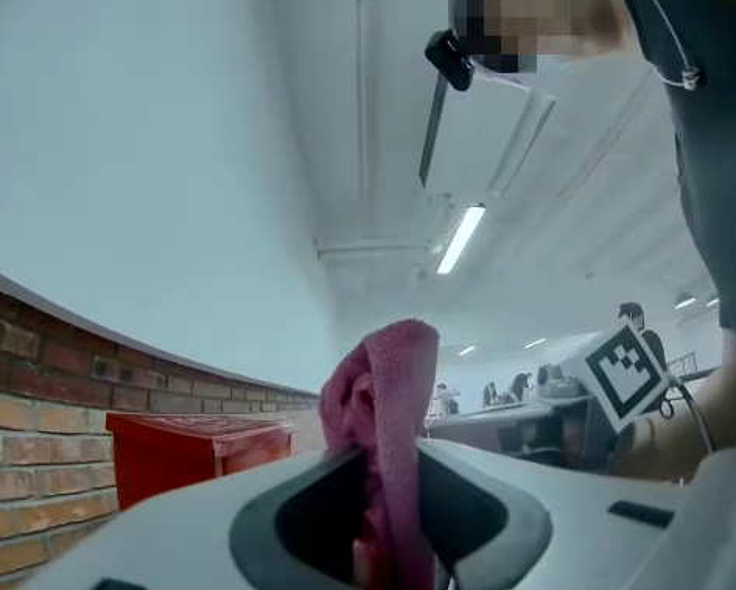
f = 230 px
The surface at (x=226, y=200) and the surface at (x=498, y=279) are 325 centimeters apart.
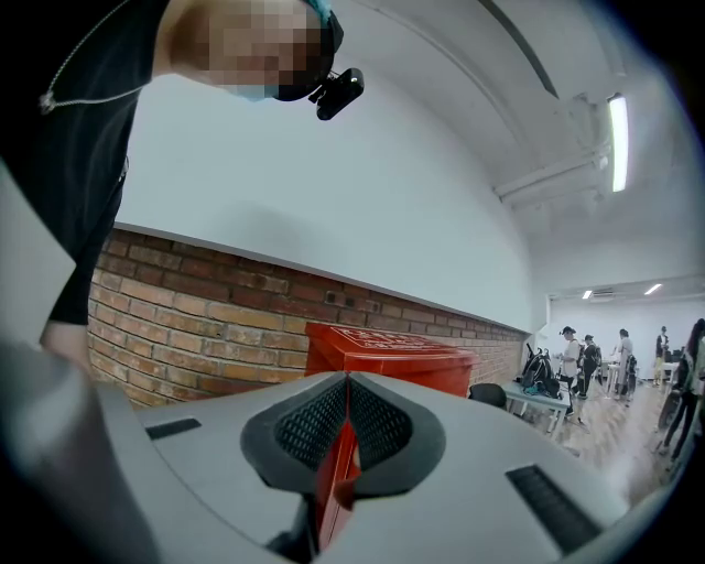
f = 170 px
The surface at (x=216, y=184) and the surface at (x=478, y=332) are 162 centimeters apart.
